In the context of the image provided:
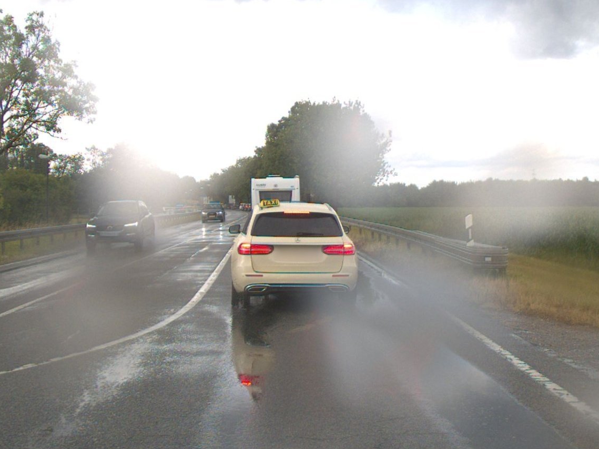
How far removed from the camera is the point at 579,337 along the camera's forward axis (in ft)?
32.4

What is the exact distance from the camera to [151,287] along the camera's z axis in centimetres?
1553

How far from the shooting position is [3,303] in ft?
44.6

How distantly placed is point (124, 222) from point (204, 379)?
23.3 m

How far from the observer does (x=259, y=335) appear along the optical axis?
37.6 ft

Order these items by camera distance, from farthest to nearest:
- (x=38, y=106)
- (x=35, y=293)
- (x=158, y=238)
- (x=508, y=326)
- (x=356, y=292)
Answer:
(x=38, y=106), (x=158, y=238), (x=35, y=293), (x=356, y=292), (x=508, y=326)

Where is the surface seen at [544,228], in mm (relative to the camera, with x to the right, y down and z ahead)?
(9873, 149, 34005)

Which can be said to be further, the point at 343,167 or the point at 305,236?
the point at 343,167

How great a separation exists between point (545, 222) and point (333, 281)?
24303 mm

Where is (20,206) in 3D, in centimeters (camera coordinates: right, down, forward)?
(-2368, -144, 7297)

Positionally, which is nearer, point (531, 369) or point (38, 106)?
point (531, 369)

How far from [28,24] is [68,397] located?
131ft

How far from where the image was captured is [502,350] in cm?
875

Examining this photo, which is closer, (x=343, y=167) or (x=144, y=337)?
(x=144, y=337)

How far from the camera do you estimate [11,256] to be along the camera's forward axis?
25705 millimetres

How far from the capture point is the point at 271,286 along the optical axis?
11.4 metres

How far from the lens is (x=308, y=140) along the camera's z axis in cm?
7571

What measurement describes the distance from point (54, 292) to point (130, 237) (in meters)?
15.4

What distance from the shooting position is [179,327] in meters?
10.5

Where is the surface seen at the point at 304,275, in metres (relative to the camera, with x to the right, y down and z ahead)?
(0.06, 0.65, 11.47)

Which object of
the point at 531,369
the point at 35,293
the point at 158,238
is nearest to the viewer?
the point at 531,369

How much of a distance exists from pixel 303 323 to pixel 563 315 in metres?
3.45

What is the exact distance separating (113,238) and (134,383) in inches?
917
